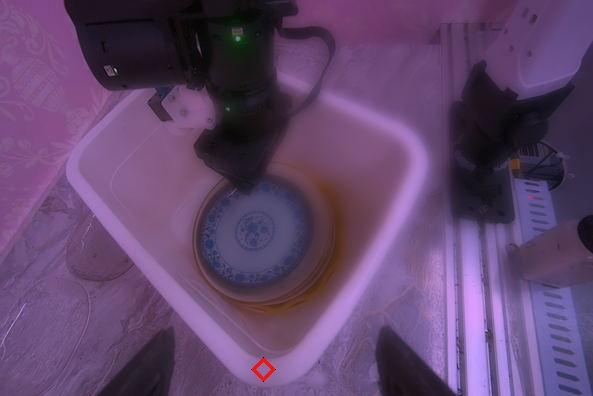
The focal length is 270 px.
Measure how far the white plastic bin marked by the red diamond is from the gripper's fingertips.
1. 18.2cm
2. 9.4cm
2

